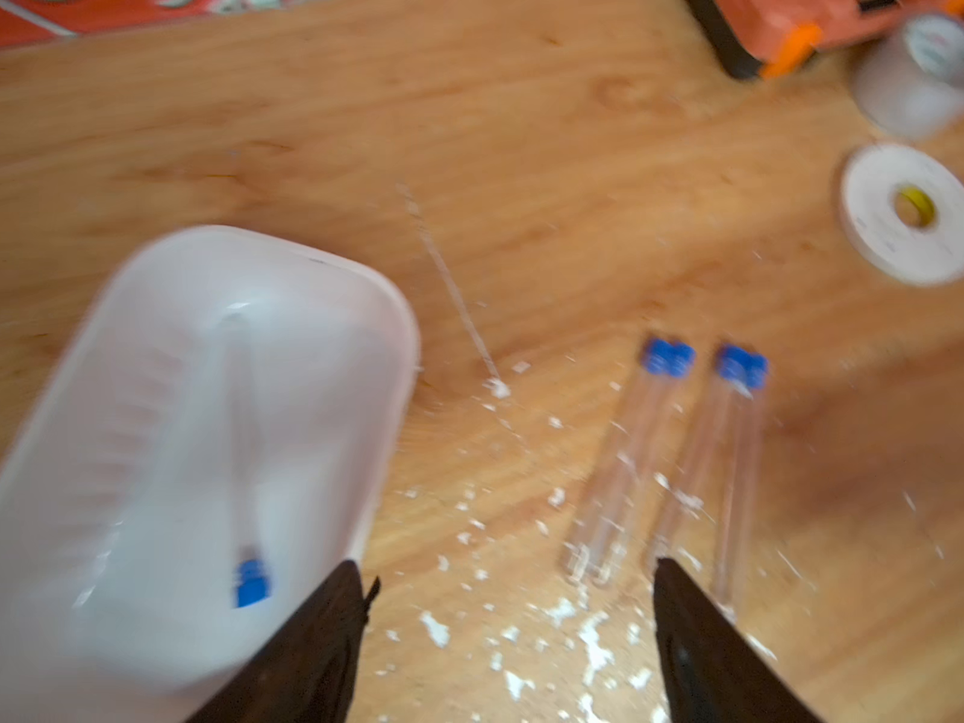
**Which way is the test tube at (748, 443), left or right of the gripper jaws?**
Right.

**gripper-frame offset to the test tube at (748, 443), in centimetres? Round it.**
17 cm right, 10 cm down, 16 cm forward.

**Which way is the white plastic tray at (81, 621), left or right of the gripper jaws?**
Left.

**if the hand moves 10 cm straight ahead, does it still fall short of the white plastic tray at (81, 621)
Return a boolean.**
False

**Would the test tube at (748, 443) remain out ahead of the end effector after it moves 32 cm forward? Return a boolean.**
False

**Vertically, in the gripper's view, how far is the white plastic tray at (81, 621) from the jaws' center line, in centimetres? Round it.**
12 cm down.

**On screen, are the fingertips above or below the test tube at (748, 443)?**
Below.

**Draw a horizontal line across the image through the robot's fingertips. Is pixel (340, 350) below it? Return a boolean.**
False.

